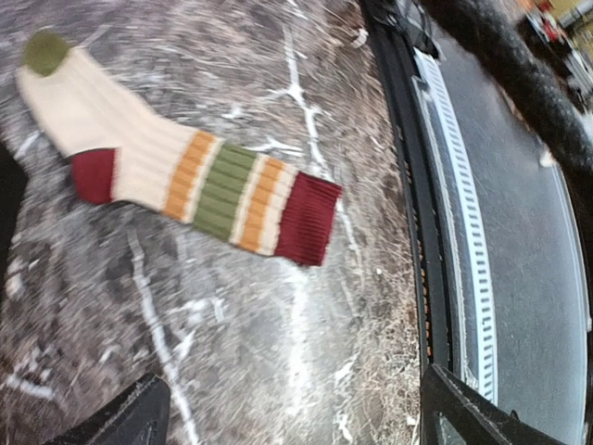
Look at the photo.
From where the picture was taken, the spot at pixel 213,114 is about 252 mm away.
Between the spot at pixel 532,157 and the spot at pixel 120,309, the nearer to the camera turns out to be the spot at pixel 120,309.
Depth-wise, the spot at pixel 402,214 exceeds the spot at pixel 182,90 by 47 mm.
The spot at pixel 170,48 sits 255 mm from the camera.
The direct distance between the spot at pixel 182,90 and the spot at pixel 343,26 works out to 241 mm.
